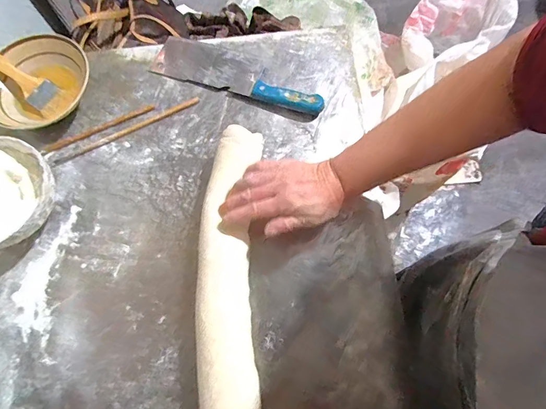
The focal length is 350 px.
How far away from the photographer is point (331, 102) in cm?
54.4

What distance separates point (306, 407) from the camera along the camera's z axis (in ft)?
1.416

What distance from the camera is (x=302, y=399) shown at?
0.433 meters

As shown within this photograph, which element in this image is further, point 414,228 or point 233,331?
point 414,228

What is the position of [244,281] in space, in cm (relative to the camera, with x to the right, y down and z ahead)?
(-3.6, 9.7, 43.4)

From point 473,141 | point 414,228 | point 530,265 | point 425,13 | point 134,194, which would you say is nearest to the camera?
point 530,265

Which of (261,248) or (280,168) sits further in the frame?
(261,248)

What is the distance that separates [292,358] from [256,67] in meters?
0.438

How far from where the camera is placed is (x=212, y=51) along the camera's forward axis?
1.889 feet

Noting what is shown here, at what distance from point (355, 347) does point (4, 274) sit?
19.20 inches

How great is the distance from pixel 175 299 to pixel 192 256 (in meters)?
0.062

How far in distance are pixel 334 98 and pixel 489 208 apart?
998 millimetres

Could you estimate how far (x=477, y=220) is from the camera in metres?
1.245

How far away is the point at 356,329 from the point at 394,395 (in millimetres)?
85

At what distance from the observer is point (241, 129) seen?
46.7 centimetres

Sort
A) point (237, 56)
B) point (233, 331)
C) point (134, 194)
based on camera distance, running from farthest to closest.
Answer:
point (237, 56) → point (134, 194) → point (233, 331)

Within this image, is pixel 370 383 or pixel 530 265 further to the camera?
pixel 370 383

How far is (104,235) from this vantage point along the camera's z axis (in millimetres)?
494

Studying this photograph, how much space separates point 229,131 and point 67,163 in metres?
0.260

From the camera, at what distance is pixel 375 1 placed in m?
1.450

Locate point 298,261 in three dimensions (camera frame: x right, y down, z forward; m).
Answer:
(0.035, 0.080, 0.484)

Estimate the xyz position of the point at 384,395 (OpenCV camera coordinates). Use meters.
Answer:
(0.136, 0.234, 0.423)

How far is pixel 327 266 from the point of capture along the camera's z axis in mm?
477
